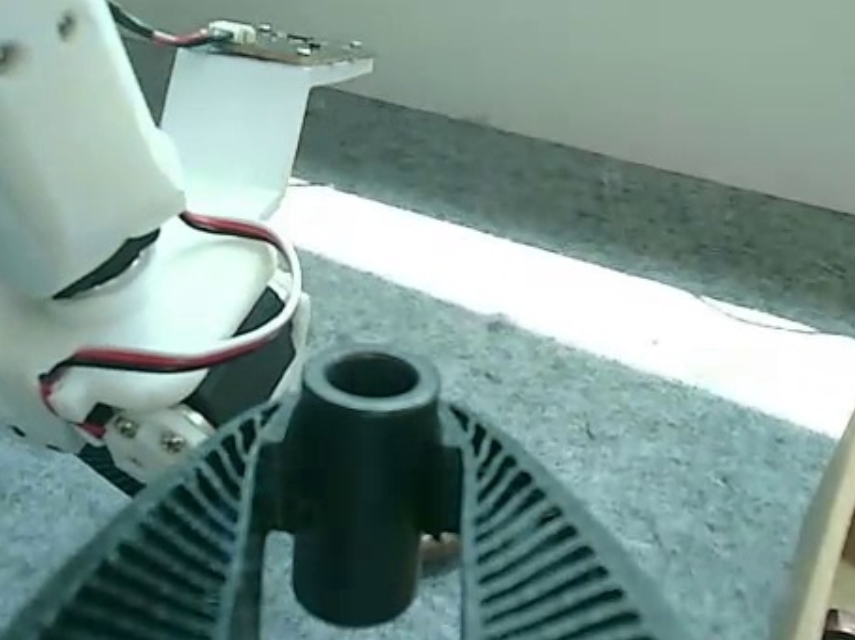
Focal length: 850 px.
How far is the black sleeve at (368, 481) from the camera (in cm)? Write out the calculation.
True span ≈ 4.0 cm
Endpoints: (368, 349), (368, 625)
Span in the image = 625 - 349 = 276 px
Depth = focal length × true span / span in the image = 850 × 4.0 / 276 = 12.3 cm
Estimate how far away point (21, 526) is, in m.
0.26
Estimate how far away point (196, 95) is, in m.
0.20
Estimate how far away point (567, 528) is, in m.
0.10
